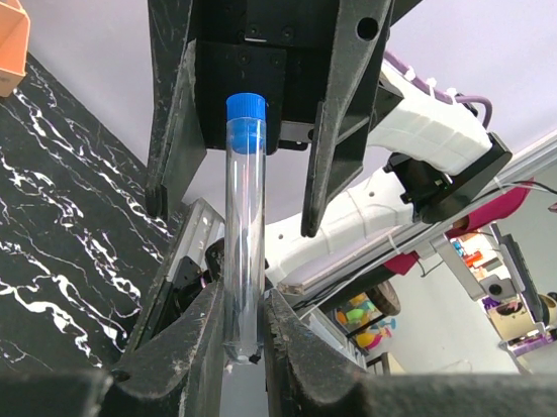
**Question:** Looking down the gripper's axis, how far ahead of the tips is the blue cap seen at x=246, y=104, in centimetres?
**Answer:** approx. 4.1 cm

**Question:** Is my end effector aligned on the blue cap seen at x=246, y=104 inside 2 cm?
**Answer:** no

